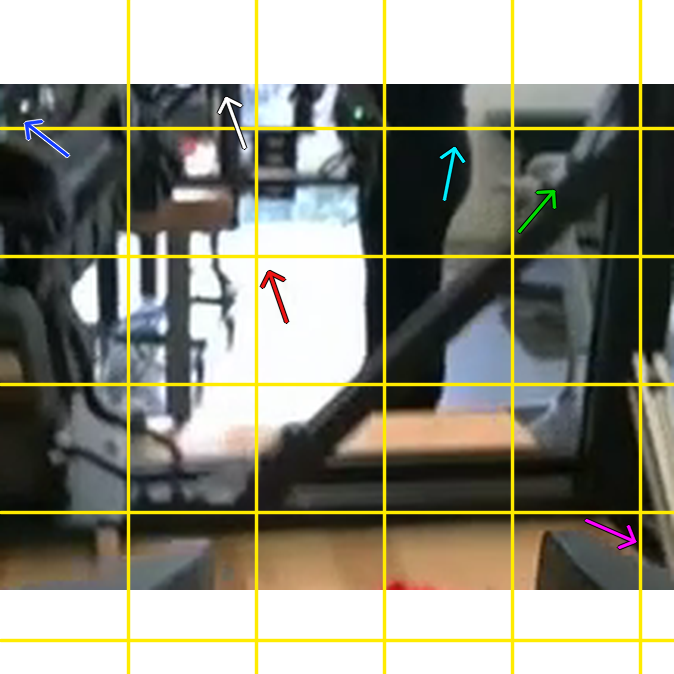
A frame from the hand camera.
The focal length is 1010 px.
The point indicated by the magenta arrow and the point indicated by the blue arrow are 0.428 m apart.
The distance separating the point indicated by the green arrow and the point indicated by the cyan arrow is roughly 1.643 m.
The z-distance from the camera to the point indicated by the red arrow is 3.746 m.
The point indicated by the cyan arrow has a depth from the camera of 2.203 m.
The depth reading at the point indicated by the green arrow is 0.595 m.
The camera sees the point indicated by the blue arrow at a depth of 0.501 m.
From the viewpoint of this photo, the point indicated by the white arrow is 2.377 m away.
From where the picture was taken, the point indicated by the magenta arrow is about 0.625 m away.
